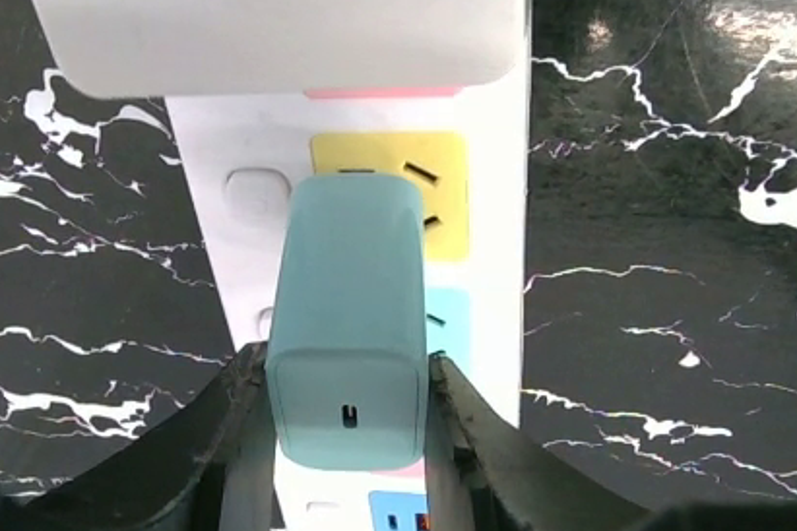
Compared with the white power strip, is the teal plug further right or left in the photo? Left
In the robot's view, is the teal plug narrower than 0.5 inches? No
